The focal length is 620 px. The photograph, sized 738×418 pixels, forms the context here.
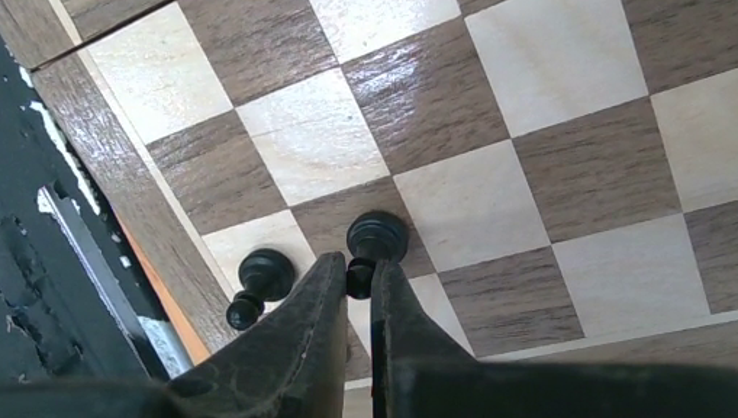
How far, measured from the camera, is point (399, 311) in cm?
10.6

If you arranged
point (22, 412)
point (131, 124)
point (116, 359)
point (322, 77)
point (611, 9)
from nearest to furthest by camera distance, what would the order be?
1. point (22, 412)
2. point (611, 9)
3. point (322, 77)
4. point (131, 124)
5. point (116, 359)

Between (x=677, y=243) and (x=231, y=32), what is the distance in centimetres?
11.6

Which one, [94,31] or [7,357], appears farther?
[7,357]

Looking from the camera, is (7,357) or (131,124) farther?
(7,357)

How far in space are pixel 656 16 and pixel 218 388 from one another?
0.352ft

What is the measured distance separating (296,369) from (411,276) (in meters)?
0.09

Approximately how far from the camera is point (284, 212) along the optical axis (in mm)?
168

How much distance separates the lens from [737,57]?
0.398ft

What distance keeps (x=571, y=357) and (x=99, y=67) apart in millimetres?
146

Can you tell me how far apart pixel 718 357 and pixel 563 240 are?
0.05 meters

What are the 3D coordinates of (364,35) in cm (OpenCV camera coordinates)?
(-0.1, -3.9, 13.9)

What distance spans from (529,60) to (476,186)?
3.3 centimetres

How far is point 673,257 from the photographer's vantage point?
14.6cm

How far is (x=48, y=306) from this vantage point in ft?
0.82

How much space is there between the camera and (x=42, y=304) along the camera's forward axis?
249 mm

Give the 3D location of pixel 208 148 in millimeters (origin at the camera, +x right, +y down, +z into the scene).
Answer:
(-42, -16, 165)

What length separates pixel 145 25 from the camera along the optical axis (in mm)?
152

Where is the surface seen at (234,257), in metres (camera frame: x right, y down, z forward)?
(-0.038, 0.014, 0.180)

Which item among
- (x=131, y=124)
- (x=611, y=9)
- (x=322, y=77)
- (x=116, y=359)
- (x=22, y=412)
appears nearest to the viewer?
(x=22, y=412)

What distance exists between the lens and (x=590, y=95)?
133 millimetres

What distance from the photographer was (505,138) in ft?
0.47
